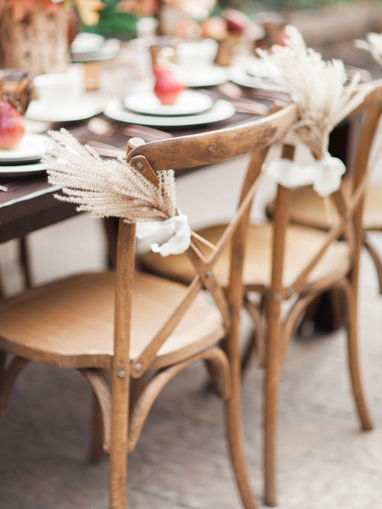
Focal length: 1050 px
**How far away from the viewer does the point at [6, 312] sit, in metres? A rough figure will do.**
2.06

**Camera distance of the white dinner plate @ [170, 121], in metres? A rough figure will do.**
2.17

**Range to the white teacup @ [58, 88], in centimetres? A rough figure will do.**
227

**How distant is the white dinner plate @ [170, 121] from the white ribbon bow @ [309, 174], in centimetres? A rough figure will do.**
32

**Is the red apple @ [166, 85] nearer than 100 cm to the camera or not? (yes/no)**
No.

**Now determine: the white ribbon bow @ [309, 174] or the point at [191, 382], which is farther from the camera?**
point at [191, 382]

